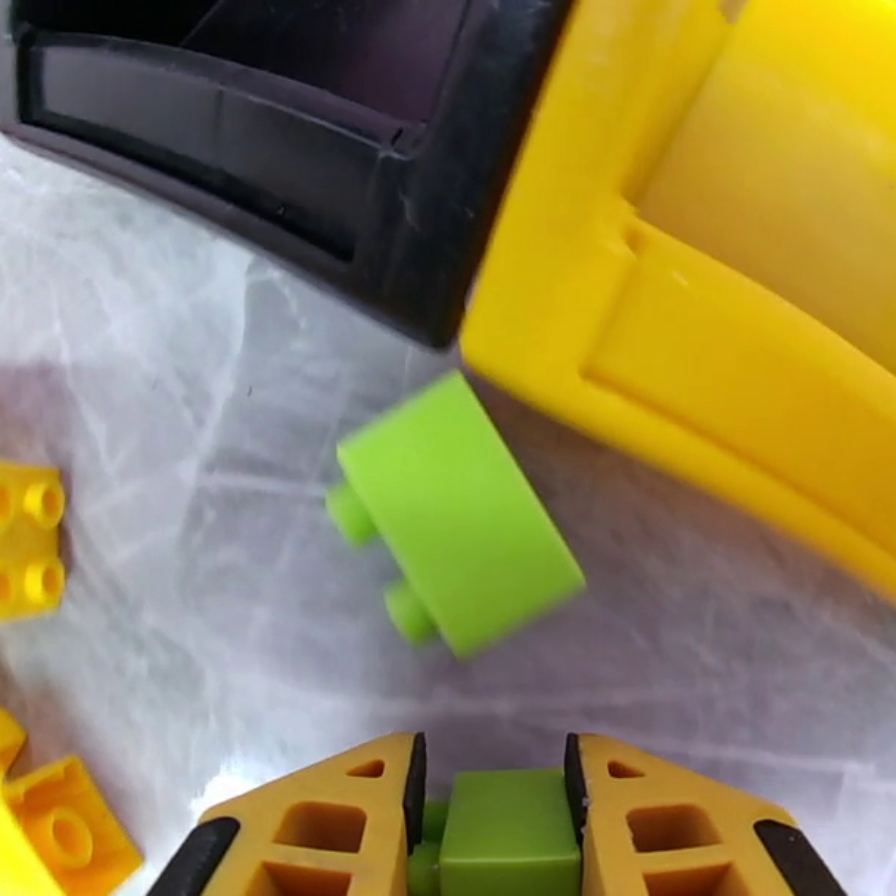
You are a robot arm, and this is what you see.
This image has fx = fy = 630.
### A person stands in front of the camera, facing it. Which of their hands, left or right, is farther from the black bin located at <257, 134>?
Left

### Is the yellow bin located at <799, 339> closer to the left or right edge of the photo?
Right

